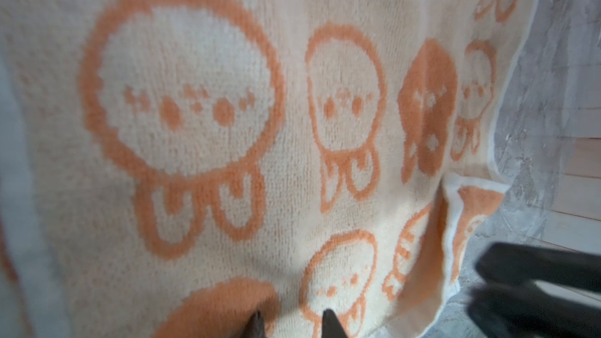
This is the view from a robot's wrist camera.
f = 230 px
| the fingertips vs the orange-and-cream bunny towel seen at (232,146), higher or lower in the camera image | lower |
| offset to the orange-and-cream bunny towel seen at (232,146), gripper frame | 1.8 cm left, 6.8 cm up, 0.7 cm forward |
